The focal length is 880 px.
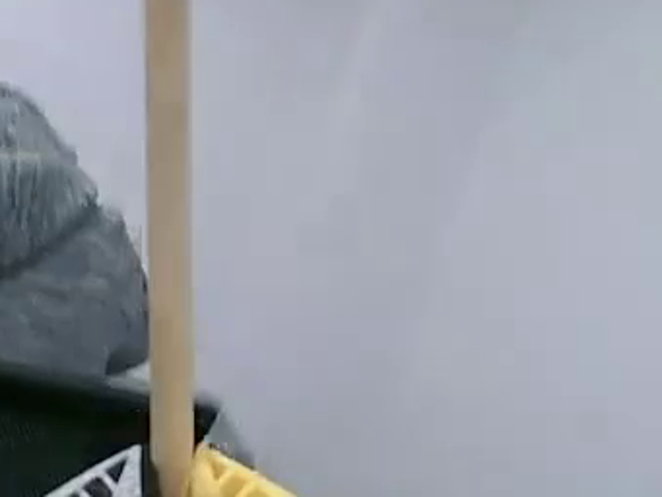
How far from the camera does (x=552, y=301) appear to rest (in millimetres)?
1272

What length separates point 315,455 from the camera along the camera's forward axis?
1636mm

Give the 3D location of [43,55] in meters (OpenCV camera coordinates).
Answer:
(-0.625, -0.423, 1.895)

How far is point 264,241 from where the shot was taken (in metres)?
1.853

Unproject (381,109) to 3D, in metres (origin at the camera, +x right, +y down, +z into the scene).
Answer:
(0.094, -0.264, 1.738)

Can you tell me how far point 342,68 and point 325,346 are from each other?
1.976 feet

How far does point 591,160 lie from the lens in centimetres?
127.8

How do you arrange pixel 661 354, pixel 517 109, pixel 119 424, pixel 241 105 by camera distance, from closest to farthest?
1. pixel 119 424
2. pixel 661 354
3. pixel 517 109
4. pixel 241 105

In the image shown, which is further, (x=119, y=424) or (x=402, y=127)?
(x=402, y=127)

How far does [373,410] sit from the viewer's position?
1540 millimetres

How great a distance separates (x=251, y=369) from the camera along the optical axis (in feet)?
5.885

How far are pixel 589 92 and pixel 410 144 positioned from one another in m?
0.395

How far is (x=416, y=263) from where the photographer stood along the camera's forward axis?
1550 mm

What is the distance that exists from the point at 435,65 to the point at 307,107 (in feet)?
1.144

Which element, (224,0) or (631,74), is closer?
(631,74)

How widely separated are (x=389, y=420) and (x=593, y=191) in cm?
50.4

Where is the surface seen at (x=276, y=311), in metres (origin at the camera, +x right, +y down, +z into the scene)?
(-0.111, 0.129, 1.810)

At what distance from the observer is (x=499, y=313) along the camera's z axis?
135.4 cm

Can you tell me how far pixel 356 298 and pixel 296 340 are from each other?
18.3 centimetres

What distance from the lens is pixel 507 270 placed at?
1.360m

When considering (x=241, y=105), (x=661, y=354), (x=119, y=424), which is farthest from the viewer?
(x=241, y=105)

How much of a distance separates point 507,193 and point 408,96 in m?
0.366

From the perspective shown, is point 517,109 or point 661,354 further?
point 517,109
